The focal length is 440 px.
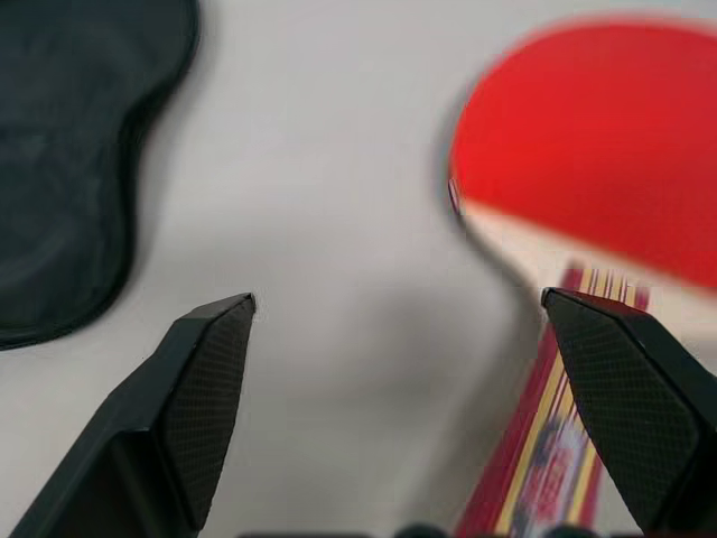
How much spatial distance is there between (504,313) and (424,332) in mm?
32

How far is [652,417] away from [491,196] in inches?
5.23

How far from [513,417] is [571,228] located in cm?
8.3

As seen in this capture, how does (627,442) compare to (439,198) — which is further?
(439,198)

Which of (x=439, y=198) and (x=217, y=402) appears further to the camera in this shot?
(x=439, y=198)

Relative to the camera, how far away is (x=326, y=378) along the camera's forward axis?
0.514 ft

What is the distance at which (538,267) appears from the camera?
17.3 cm

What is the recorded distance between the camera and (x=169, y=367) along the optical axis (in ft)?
0.223

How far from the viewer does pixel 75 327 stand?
0.544 ft

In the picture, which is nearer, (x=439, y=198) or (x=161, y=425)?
(x=161, y=425)

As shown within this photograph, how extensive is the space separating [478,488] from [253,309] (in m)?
0.093

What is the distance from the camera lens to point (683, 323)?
0.162 meters

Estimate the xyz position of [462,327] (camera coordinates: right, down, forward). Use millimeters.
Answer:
(41, 23, 168)

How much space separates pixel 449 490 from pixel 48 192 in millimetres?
203

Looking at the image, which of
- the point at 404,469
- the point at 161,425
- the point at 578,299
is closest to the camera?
the point at 161,425

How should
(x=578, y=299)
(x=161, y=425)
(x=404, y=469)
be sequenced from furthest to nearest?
(x=404, y=469), (x=578, y=299), (x=161, y=425)

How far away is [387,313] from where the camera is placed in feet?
0.563

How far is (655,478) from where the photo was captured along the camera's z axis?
6.7 cm

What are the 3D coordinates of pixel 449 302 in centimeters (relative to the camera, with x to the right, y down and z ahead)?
(3.8, 1.3, 17.3)

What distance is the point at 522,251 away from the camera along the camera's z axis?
17.7cm

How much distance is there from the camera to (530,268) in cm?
17.4

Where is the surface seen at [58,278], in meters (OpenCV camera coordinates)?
(-0.116, 0.004, 0.173)
